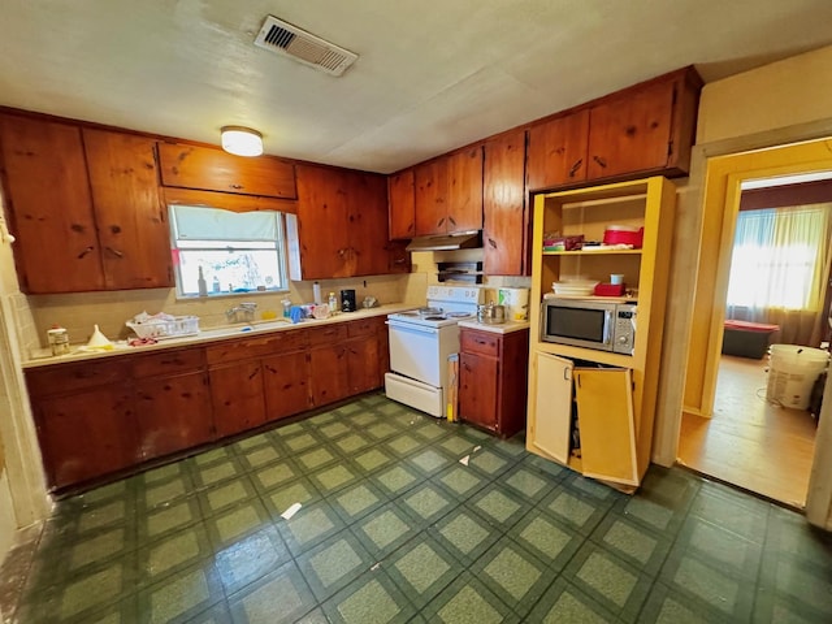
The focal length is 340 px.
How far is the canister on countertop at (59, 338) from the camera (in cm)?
227.7
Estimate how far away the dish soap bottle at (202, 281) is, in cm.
313.7
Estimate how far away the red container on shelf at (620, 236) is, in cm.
213.5
